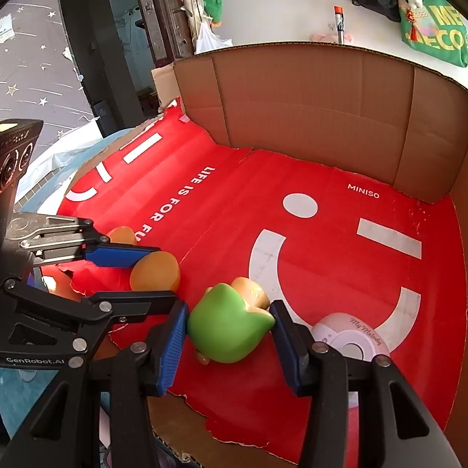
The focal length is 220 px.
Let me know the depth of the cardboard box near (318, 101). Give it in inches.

6.5 in

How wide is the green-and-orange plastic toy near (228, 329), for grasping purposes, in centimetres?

4.5 cm

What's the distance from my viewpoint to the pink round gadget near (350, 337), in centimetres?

9.0 cm

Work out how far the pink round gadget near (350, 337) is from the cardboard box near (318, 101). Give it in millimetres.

203 mm

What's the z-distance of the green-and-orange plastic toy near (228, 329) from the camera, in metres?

0.099 m

